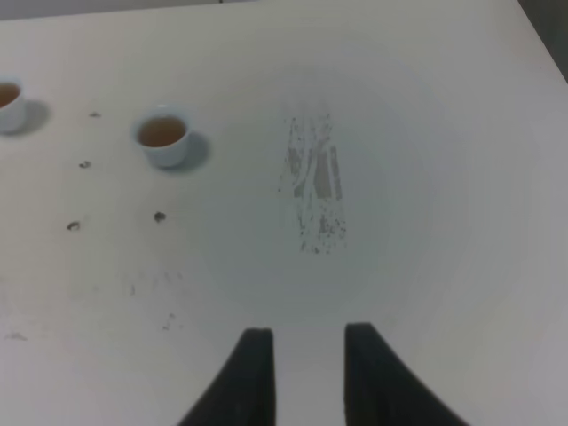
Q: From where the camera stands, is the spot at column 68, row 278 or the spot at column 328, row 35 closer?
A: spot at column 68, row 278
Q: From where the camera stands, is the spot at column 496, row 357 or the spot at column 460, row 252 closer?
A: spot at column 496, row 357
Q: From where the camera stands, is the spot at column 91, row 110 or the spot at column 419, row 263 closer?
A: spot at column 419, row 263
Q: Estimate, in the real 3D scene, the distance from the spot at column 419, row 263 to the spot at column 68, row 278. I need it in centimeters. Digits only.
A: 27.9
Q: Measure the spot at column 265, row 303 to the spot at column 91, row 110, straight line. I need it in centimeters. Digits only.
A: 30.3
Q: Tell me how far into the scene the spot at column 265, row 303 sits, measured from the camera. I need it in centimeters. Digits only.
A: 40.6
